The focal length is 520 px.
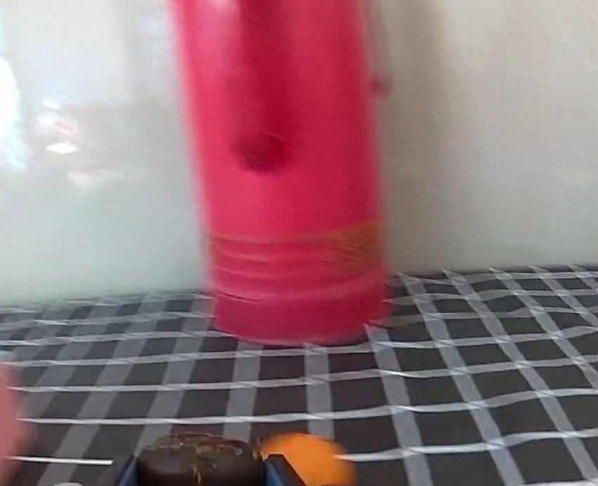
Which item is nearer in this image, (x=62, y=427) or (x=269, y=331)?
(x=62, y=427)

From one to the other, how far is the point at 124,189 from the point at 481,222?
34.7 centimetres

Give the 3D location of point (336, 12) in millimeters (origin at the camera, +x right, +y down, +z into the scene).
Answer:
(30, -154, 325)

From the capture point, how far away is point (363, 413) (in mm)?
277

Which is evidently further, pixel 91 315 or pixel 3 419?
pixel 91 315

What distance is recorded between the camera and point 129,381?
0.322m

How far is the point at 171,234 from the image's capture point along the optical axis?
49.4cm

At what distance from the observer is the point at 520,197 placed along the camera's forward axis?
0.493m

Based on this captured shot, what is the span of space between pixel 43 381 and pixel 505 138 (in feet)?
1.508

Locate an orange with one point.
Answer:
(309, 463)

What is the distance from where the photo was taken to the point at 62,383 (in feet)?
1.059

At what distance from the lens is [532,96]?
1.541 ft

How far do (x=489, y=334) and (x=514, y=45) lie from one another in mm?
288

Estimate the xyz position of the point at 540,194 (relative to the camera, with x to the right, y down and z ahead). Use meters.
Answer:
(0.247, -0.058, 0.492)

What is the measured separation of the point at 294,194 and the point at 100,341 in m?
0.191

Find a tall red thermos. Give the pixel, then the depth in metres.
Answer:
(284, 145), 0.329 metres

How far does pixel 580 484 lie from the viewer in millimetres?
204

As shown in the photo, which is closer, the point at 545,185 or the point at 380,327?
the point at 380,327

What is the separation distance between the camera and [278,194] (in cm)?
34.3
